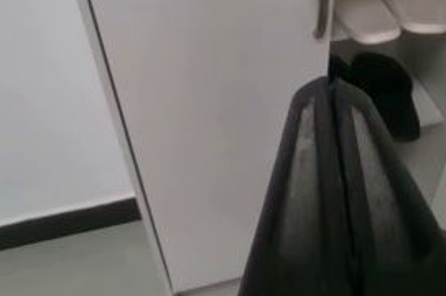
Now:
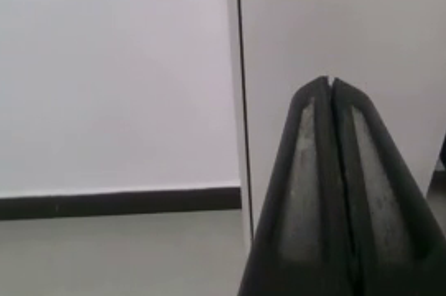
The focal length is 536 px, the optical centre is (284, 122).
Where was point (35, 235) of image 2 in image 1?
out of view
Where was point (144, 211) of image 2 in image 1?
[50, 237]
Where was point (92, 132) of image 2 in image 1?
out of view
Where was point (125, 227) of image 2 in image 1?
[33, 257]
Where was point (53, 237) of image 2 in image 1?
out of view
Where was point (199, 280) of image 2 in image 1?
out of view
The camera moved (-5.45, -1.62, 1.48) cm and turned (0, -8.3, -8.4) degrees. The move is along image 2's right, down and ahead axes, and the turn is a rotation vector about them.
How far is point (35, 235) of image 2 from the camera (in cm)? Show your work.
Match in image 1: out of view, so can't triangulate
Depth by eye ≈ 129.1 cm
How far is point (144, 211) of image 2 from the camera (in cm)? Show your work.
Match in image 1: (50, 237)
Lens distortion: small
Corrected for the turn = (50, 237) rotated by (0, 8.3, 8.4) degrees = (124, 203)
Disparity in x = 124 - 144 = -20 px
Pixels from centre = 124 - 284 = -160 px
Depth = (focal length × move right - pixels from centre × move ahead) / disparity = (536 × (-5.45) - (-160) × 1.48) / (-20) = (-2921.2 - (-236.8)) / (-20) = -2684.4 / (-20) = 134.2 cm
